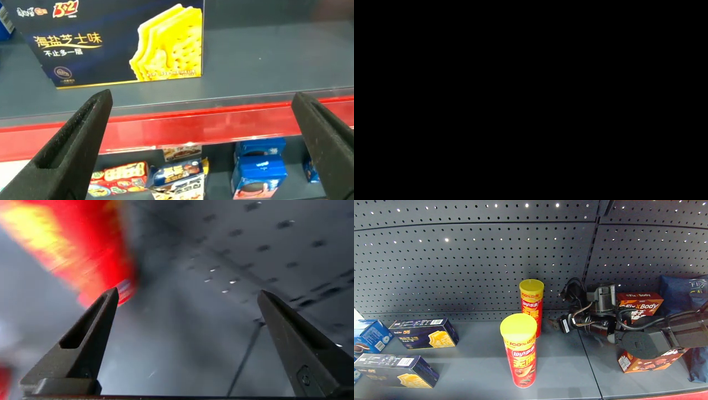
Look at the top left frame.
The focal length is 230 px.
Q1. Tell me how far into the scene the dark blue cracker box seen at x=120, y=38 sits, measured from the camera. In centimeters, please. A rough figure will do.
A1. 21 centimeters

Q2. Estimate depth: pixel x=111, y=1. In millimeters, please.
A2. 190 millimeters

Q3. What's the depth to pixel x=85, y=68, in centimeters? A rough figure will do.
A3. 23 centimeters

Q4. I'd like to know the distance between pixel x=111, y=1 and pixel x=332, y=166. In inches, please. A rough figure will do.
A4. 7 inches

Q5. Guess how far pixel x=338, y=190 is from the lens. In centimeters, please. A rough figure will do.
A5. 8 centimeters

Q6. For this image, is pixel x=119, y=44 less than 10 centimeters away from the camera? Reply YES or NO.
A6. NO

